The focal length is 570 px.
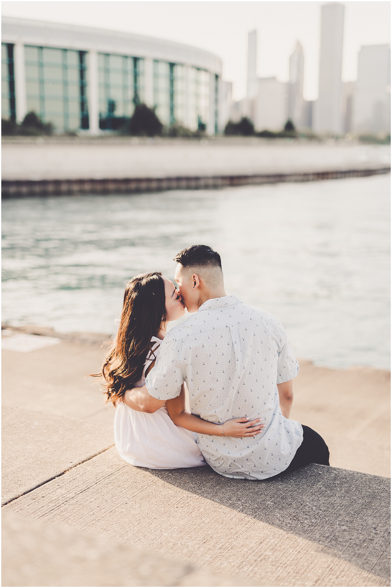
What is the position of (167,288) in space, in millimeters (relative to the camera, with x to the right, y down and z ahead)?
(-140, -27, 2836)

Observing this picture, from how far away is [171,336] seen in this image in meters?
2.62

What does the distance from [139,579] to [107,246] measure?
23.1 meters

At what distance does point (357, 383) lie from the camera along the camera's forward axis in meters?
6.75

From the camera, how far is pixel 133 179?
4862 cm

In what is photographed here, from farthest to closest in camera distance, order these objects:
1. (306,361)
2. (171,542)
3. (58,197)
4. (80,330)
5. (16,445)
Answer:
(58,197) > (80,330) > (306,361) > (16,445) > (171,542)

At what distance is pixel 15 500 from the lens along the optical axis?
2.76 meters

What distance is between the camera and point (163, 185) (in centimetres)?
5038

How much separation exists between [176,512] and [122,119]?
194ft

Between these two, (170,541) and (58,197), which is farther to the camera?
(58,197)

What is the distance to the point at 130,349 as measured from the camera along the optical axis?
2912mm

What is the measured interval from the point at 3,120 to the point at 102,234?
2485 cm

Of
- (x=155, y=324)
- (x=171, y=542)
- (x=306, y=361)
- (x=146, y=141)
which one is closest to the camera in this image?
(x=171, y=542)

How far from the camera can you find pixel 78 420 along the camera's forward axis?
12.7ft

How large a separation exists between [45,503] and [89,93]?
57.4m

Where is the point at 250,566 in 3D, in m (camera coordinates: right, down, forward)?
(0.21, 1.07, 2.25)

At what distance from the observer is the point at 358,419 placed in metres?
5.66

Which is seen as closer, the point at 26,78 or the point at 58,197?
the point at 58,197

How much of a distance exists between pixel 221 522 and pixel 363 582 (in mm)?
666

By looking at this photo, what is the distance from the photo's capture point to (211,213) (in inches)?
1460

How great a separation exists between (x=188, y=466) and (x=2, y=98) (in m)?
51.6

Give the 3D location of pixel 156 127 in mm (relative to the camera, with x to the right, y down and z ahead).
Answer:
(-3662, -15356, 52781)
